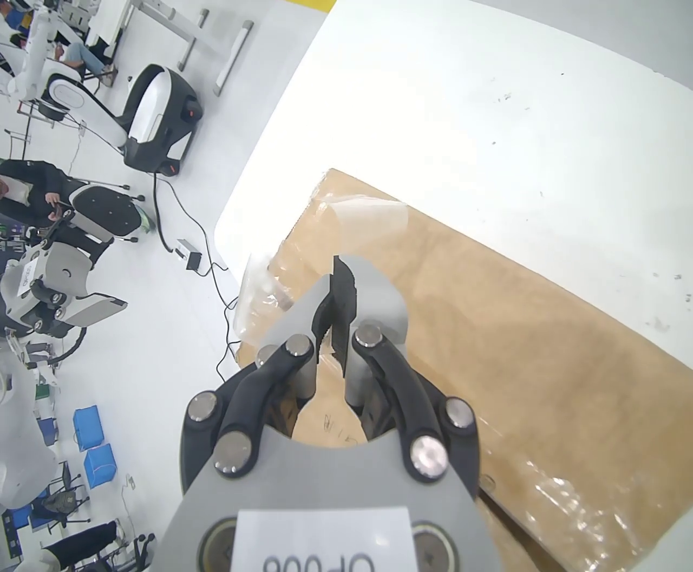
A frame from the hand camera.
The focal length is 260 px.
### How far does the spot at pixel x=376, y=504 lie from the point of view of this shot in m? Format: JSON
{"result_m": 0.05}

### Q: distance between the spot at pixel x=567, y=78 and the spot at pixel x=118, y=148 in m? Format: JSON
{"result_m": 2.24}

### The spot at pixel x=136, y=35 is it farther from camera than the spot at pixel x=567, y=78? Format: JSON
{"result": true}

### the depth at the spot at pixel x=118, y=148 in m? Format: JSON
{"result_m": 1.60}

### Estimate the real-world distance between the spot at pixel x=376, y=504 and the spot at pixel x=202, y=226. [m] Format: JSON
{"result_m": 1.86}

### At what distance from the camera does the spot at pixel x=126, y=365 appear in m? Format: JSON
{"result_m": 2.22}

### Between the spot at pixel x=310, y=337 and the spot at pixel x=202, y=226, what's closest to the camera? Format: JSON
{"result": "spot at pixel x=310, y=337"}

